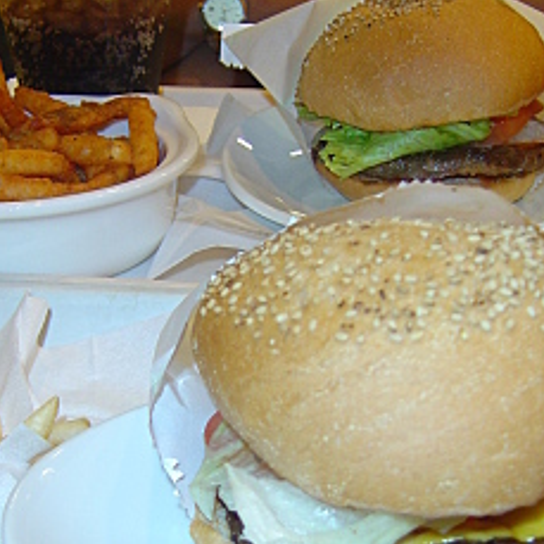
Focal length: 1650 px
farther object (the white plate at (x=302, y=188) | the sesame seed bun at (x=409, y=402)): The white plate.
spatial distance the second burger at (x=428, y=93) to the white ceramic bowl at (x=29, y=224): 17 centimeters.
